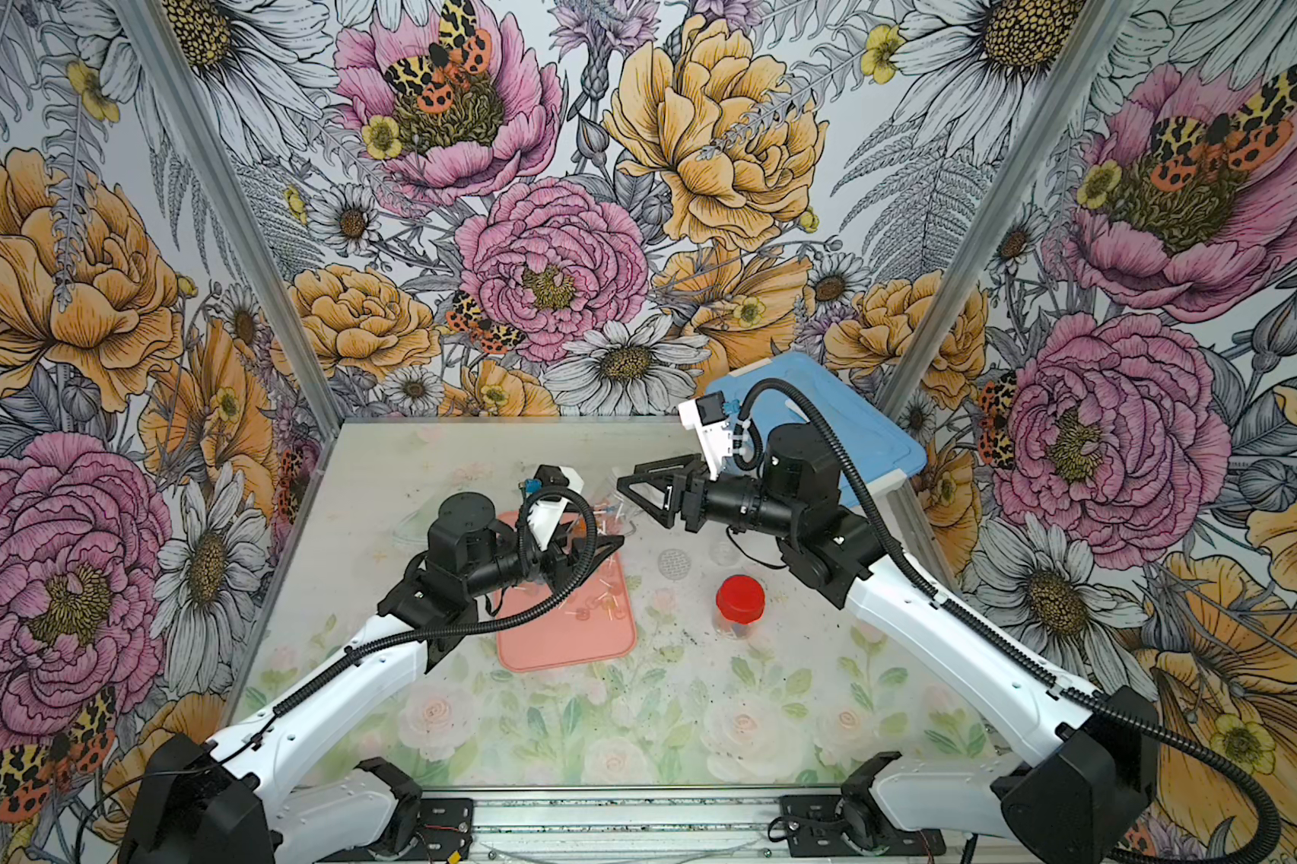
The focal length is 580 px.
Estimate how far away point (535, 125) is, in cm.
84.2
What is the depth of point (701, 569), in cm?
101.5
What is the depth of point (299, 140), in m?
0.853
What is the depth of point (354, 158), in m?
0.874
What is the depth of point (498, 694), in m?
0.868
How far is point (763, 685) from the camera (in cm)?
87.9
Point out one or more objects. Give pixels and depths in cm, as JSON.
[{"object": "red lid candy jar", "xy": [740, 599], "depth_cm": 87.4}]
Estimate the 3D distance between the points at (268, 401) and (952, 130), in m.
1.184
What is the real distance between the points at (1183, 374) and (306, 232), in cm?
121.2
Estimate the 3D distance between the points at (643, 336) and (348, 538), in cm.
67.4
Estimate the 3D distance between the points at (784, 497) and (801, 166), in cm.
60.2
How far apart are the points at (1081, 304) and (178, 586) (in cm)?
130.0
